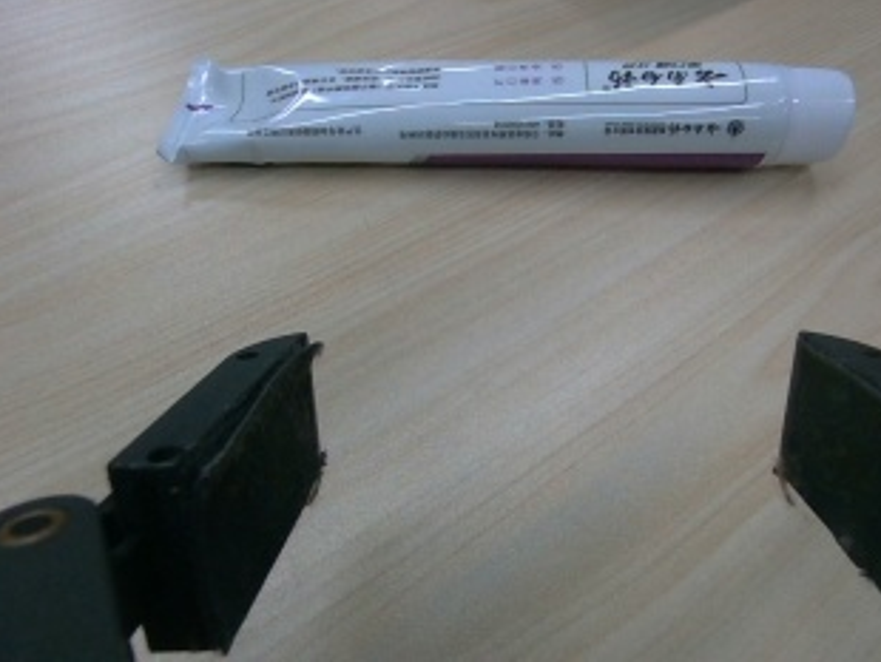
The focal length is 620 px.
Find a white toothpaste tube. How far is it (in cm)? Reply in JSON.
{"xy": [498, 112], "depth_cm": 17.4}
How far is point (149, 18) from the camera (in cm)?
22.2
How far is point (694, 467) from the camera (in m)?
0.14
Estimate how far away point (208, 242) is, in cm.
16.4
